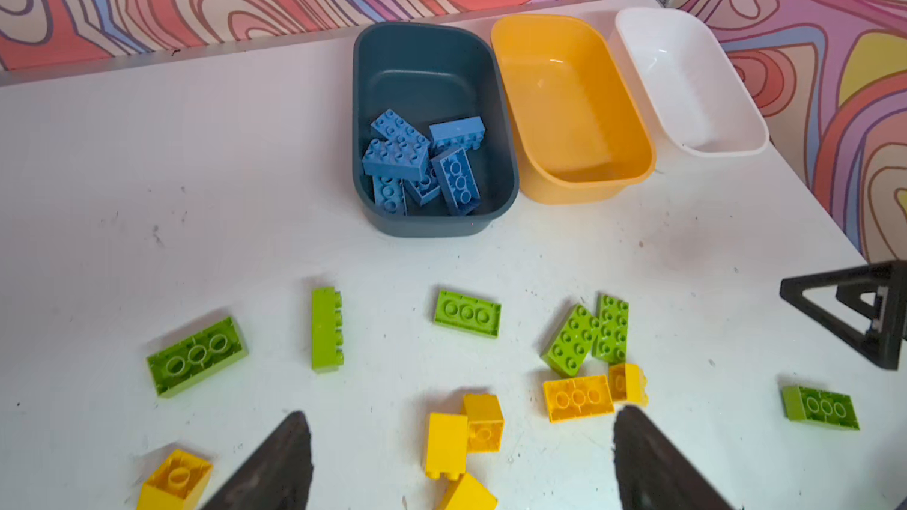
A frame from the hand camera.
(1) Suppose the image is rotated so its left edge becomes the top edge. Would the blue brick at (451, 167) be below or above the glossy lime brick at (211, 350)?
Solution: below
(2) In the camera's view, should the gripper head left or right to get from the blue lego at (460, 132) to the glossy lime brick at (211, 350)?
Solution: left
(3) If the image were displayed upside down on a monitor, which of the blue brick at (451, 167) or the glossy lime brick at (211, 350) would a viewer see further down the screen?
Solution: the blue brick
